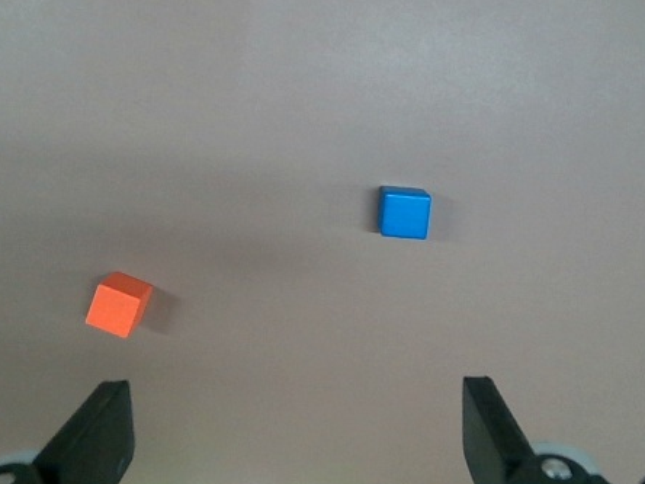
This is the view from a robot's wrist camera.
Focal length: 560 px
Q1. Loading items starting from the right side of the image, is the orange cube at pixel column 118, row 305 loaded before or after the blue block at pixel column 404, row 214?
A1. after

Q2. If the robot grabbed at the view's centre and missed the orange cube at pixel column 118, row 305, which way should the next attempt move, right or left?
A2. left

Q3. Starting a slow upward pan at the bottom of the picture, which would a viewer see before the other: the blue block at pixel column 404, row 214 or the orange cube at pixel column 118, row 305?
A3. the orange cube

